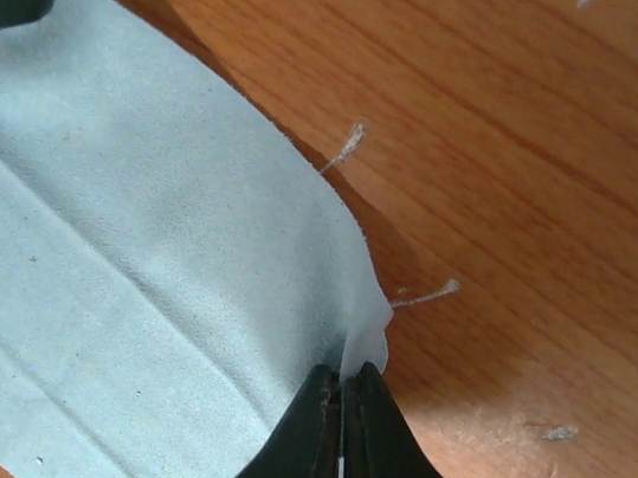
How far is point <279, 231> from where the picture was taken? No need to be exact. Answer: 0.09 meters.
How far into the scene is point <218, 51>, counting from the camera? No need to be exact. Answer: Around 0.08 meters.
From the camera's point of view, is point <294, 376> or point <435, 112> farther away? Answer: The farther one is point <294, 376>.
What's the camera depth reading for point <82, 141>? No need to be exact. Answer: It's roughly 0.10 meters from the lens.
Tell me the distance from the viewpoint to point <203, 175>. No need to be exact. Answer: The camera is 0.09 meters from point <203, 175>.
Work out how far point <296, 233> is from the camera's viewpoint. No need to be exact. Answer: Roughly 0.09 meters from the viewpoint.
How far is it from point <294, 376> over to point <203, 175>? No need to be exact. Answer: Approximately 0.05 meters.
